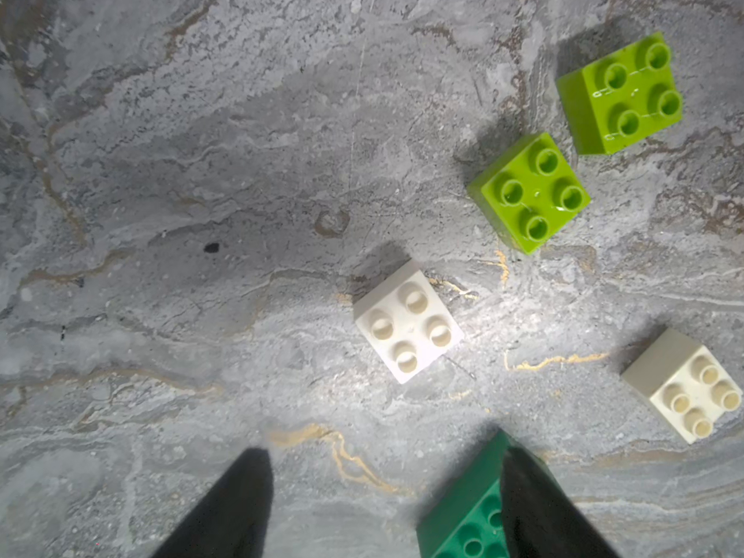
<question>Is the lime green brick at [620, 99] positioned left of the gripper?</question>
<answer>no</answer>
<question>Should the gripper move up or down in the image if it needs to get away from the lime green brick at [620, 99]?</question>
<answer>down</answer>
